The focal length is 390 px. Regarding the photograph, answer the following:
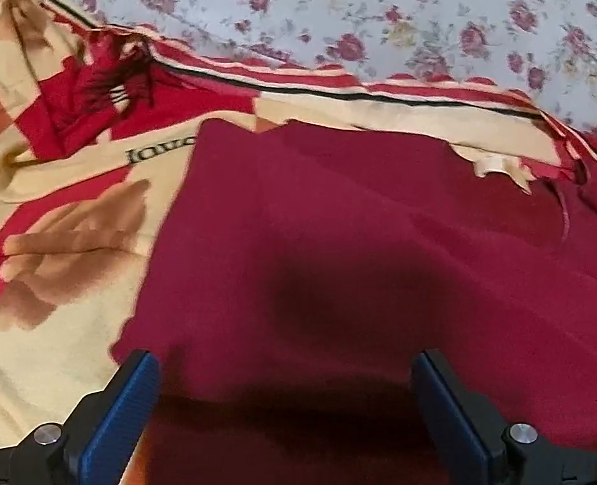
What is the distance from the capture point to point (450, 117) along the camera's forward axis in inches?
11.99

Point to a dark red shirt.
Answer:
(413, 268)

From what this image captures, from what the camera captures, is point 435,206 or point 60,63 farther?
point 60,63

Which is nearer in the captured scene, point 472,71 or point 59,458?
point 59,458

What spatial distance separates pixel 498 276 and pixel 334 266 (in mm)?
89

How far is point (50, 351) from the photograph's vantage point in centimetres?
15.1

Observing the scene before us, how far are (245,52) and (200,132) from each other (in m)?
0.155

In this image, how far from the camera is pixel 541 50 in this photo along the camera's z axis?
27.8 centimetres

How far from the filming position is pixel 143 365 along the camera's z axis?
0.103 m

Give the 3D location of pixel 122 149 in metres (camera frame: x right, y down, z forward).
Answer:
(-0.136, -0.073, 0.277)

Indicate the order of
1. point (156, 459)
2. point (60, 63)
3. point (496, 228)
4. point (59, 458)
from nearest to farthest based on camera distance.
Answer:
point (59, 458) → point (156, 459) → point (496, 228) → point (60, 63)

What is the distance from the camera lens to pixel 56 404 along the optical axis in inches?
5.22

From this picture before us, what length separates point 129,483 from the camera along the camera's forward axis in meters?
0.114

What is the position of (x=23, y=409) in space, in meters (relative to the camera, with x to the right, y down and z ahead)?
(-0.118, 0.071, 0.127)

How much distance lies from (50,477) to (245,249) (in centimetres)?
12.3

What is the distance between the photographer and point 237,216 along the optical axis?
17.8 centimetres

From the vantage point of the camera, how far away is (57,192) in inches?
9.69

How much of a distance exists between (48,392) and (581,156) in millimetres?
427
